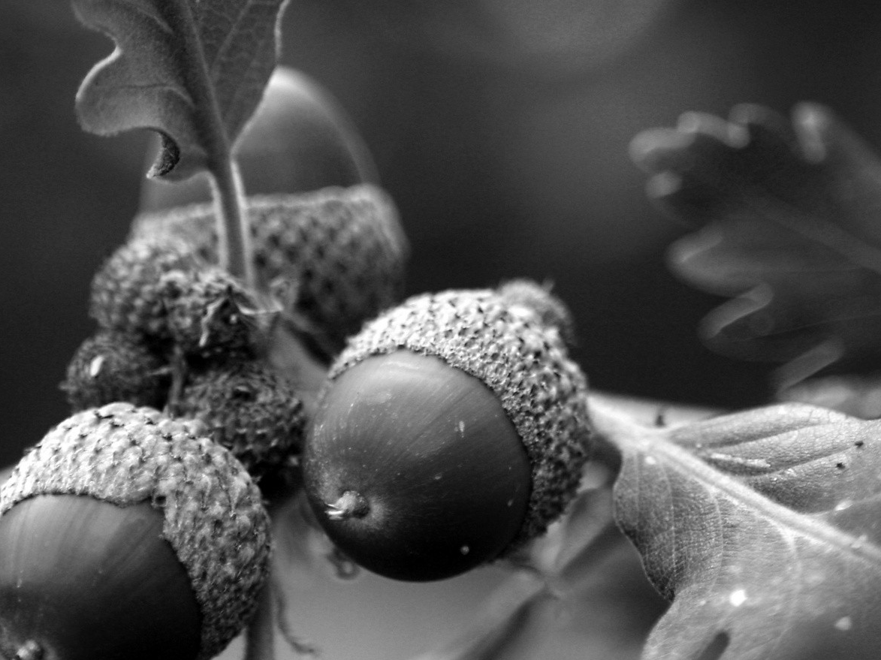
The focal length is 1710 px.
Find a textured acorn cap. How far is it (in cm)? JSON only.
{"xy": [308, 251], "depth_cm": 12.0}
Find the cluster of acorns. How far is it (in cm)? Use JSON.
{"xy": [240, 435], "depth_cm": 10.4}
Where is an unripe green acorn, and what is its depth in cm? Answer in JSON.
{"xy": [121, 554], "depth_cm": 9.4}
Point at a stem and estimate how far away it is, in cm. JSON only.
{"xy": [236, 231], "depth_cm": 10.9}
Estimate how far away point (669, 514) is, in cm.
9.9
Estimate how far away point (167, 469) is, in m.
0.10
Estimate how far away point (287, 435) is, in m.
0.10
